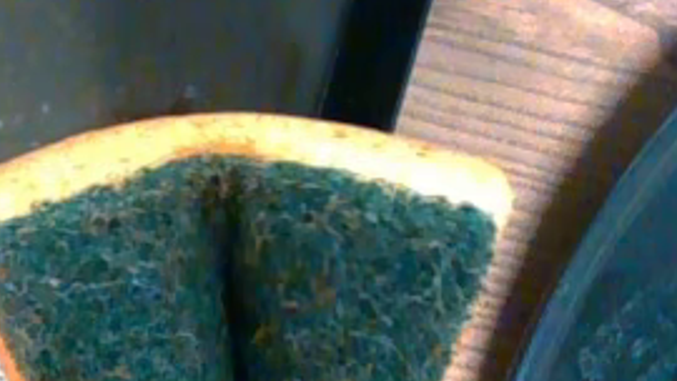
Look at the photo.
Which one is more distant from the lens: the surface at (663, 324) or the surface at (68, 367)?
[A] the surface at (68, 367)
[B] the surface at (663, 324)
B
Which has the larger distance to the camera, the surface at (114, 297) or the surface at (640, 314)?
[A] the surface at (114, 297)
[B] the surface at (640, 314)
B
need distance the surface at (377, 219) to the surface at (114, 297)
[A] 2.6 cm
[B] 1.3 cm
A
